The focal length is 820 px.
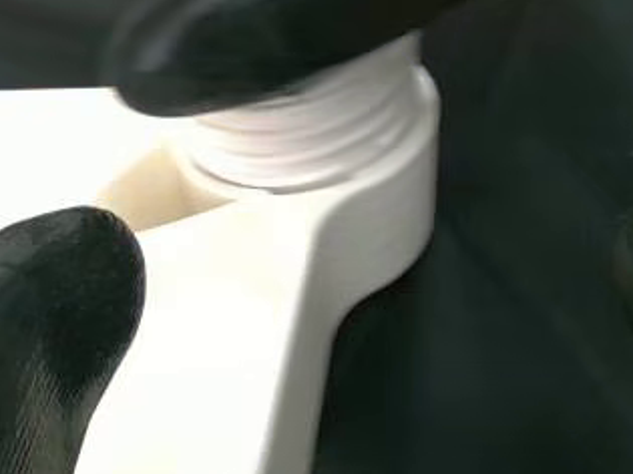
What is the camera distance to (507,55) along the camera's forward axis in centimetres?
26.4

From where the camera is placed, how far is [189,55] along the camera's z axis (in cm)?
11.1

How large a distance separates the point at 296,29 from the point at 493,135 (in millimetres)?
145

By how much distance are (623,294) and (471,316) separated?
10.3 cm

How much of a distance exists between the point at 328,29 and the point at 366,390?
107 millimetres

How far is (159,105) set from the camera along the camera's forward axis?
0.388 feet

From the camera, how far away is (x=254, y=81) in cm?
11.4

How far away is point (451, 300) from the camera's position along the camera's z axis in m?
0.209

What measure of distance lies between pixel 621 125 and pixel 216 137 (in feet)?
0.425

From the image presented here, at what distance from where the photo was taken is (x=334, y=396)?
19.5cm

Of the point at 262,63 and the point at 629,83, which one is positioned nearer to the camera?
the point at 262,63

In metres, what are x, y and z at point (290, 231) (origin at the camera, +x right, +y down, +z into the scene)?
(-0.005, -0.001, 0.171)

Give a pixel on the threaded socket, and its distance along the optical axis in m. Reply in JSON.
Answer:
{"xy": [326, 131], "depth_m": 0.166}

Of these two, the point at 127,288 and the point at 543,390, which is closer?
the point at 127,288

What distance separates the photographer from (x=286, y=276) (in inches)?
6.56

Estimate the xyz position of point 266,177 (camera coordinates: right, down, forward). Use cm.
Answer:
(-1.0, -1.2, 17.2)

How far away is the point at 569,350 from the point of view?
0.640 feet
